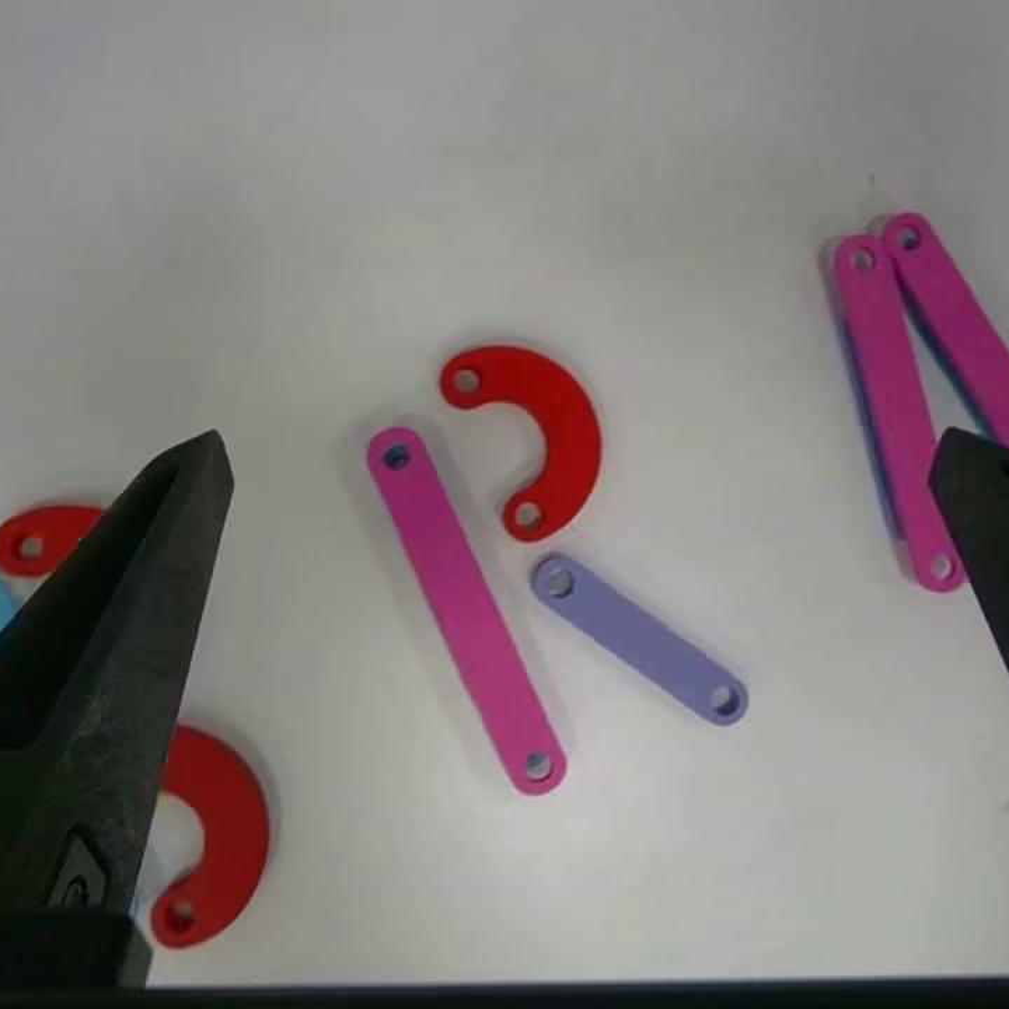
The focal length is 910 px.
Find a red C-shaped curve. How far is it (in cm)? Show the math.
Location: (199, 905)
Edges: (204, 940), (222, 742)
Size in pixels = √((222 - 204)² + (940 - 742)²) = 199 px
Real size ≈ 6.3 cm
Depth = focal length · real size / size in pixels = 910 · 6.3 / 199 = 28.8 cm
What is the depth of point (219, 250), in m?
0.304
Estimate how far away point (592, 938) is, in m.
0.308
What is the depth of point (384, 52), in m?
0.315
